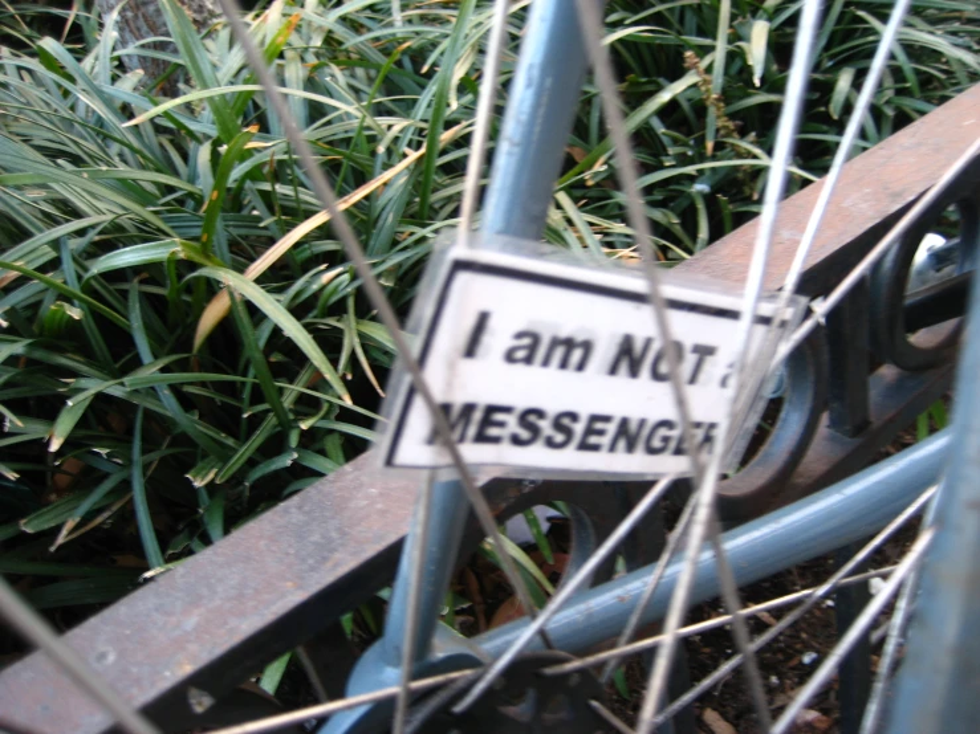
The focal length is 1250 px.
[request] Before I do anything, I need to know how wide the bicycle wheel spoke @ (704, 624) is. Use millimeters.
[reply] 2 millimeters
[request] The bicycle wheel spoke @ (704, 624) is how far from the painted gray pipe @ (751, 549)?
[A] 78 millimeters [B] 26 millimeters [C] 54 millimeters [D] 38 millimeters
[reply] D
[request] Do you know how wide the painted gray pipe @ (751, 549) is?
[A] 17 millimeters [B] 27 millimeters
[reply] A
